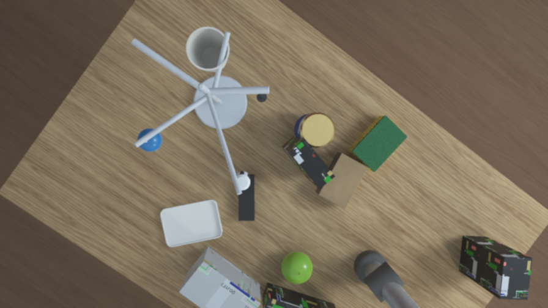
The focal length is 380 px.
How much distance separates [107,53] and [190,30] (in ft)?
0.628

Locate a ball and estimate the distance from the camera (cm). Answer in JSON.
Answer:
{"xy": [151, 142], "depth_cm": 61.6}

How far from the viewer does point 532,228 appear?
0.940 meters

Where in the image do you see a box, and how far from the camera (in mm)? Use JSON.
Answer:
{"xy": [342, 179], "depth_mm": 854}

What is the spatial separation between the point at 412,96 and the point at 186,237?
45.70 inches

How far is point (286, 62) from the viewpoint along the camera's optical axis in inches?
34.23

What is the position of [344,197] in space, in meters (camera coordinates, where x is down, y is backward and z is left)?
(0.098, -0.857, -0.161)

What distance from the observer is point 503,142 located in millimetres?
1644

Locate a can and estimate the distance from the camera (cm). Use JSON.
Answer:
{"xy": [315, 129], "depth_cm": 77.5}

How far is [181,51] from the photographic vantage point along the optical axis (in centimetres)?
85.2

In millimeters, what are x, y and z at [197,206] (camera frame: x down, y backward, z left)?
(123, -877, 179)

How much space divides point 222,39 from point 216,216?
1.358ft

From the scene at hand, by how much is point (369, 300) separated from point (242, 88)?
642 millimetres

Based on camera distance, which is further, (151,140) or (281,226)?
(281,226)

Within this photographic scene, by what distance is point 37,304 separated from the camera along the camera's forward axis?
156.3cm

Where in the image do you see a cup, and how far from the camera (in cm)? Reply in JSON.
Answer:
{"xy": [206, 48], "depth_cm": 72.9}

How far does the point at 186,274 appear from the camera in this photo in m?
0.882

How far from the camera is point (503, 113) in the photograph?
163.5cm

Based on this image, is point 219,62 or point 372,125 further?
point 372,125

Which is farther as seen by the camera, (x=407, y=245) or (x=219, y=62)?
(x=407, y=245)

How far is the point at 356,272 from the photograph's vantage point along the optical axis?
2.912 feet
